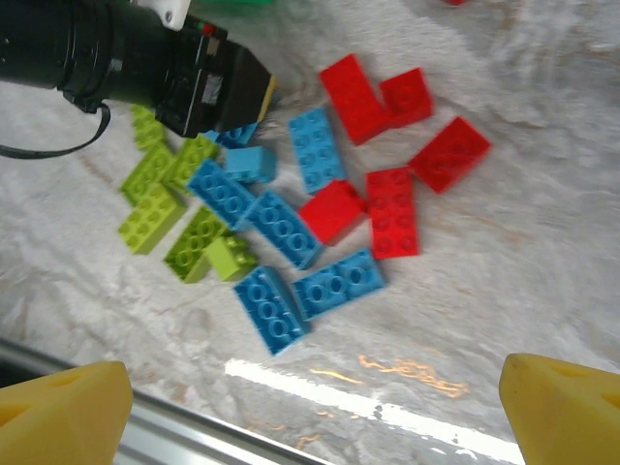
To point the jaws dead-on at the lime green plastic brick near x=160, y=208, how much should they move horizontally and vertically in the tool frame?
13.5 cm left, then 5.2 cm down.
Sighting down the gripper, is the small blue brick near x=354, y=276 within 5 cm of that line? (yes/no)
No
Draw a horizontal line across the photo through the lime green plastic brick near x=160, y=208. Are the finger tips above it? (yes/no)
No.
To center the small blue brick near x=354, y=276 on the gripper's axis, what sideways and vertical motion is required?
3.1 cm right, then 7.6 cm down.
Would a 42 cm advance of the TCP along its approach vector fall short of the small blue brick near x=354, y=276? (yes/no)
No
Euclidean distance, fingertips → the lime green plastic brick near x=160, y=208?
Roughly 28.4 cm.
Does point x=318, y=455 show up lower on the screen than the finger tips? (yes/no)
Yes.
